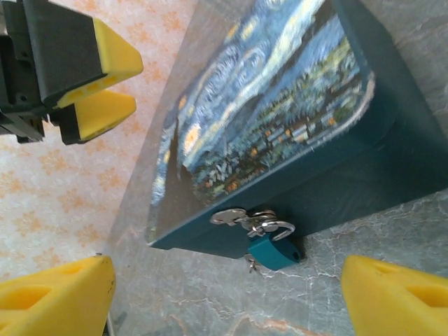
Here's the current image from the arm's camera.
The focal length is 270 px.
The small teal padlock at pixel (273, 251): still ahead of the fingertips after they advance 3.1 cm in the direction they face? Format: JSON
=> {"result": true}
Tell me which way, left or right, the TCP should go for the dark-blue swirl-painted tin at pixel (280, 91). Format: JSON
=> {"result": "right"}
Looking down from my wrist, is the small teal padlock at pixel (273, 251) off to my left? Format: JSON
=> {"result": false}
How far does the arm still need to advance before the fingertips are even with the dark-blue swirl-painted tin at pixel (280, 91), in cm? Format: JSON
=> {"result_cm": 5.0}
